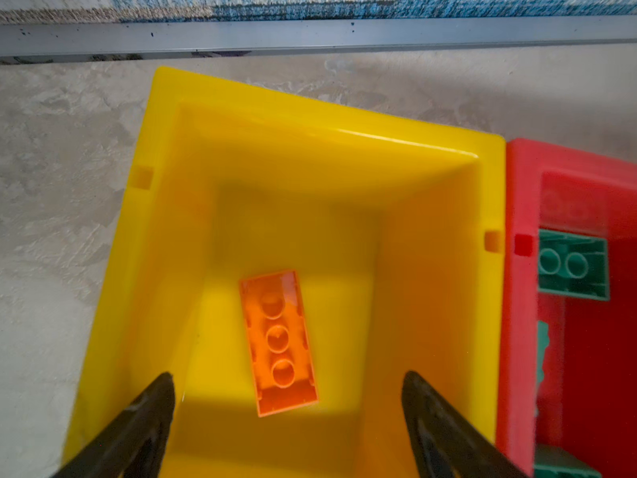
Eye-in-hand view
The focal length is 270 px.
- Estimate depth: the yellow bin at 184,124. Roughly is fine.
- 87 mm or so.
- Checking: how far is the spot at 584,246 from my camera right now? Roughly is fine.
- The depth is 156 mm.
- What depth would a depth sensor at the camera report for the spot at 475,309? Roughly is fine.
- Approximately 92 mm.
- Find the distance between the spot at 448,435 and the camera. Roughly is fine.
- About 78 mm.
